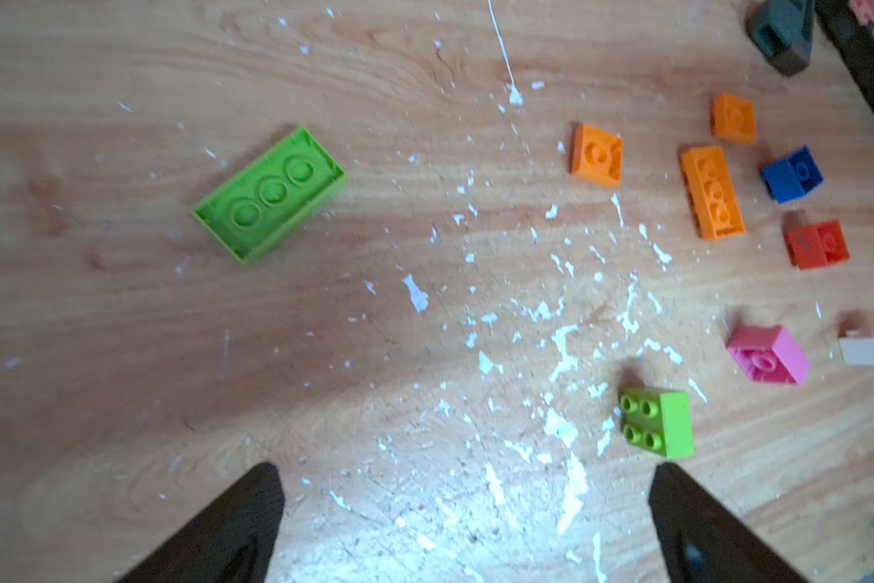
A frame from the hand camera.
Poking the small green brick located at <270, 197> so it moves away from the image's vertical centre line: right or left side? right
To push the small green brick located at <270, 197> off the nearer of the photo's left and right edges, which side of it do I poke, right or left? right
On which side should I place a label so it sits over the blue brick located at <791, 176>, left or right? right
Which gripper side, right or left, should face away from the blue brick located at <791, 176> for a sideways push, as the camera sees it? left
